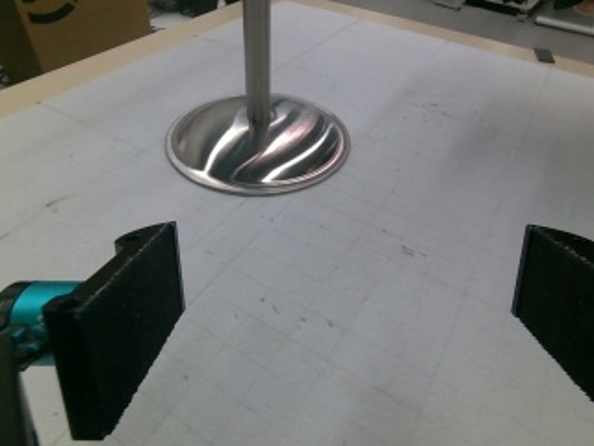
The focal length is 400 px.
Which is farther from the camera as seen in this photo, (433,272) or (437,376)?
(433,272)

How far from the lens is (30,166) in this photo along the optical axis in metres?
0.296

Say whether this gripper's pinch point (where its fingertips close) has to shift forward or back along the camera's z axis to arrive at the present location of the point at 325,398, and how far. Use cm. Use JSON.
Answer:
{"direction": "forward", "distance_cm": 7.1}

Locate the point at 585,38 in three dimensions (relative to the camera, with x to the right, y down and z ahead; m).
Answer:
(1.855, -1.188, 2.515)

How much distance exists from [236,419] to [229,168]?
175 millimetres

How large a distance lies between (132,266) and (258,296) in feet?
0.483

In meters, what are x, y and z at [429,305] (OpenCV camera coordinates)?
(0.074, 0.046, 0.223)

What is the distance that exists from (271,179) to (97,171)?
0.416 feet

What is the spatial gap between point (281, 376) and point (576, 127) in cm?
37.3

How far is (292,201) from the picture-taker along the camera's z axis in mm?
281

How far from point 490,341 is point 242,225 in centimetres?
15.9

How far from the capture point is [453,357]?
0.201 meters

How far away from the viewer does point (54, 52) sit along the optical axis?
139.1 centimetres

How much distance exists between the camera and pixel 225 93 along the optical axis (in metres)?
0.387

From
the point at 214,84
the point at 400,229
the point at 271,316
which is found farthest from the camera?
the point at 214,84

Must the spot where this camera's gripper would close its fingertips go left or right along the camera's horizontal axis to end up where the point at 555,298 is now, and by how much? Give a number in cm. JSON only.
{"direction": "right", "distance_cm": 3.2}

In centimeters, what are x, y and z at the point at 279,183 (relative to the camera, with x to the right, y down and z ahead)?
(-1.2, -2.9, 28.9)

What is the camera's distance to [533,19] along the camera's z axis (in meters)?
2.760

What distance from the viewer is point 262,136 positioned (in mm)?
323

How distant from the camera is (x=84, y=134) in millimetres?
329

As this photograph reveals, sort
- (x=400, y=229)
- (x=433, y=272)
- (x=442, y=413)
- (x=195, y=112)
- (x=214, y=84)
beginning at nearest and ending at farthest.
(x=442, y=413)
(x=433, y=272)
(x=400, y=229)
(x=195, y=112)
(x=214, y=84)

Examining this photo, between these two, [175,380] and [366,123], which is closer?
[175,380]

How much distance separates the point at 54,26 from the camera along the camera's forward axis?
135.2cm

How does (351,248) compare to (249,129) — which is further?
(249,129)

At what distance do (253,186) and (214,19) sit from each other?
1.161 feet

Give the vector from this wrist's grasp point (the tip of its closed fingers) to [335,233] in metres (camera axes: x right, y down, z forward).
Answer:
(0.012, -0.001, 0.147)

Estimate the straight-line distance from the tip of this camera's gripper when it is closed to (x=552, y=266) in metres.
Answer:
0.054
